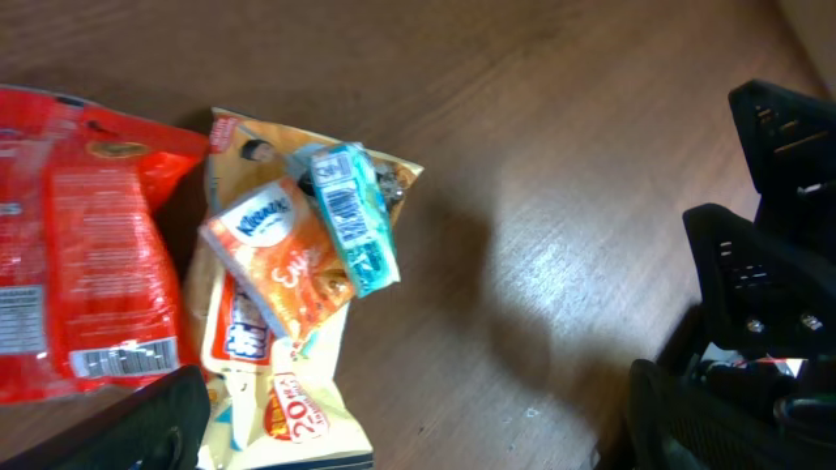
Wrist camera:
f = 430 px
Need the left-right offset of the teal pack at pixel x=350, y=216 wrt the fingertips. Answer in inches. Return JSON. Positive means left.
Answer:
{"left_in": 1.3}
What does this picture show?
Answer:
It shows a group of bright plastic packages on a brown wood-look surface, with black robotic parts at the edges of the view.
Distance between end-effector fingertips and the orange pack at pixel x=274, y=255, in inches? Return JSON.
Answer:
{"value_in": 5.3}
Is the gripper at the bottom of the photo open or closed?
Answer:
It is open.
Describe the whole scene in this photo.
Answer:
Several colourful packages lie on a brown, wood-look surface, including a shiny red bag on the left and a yellowish bag beside it. A small orange pack and a small teal pack rest on top of the yellowish bag. Black mechanical parts are visible on the right, and dark gripper parts show along the bottom edge.
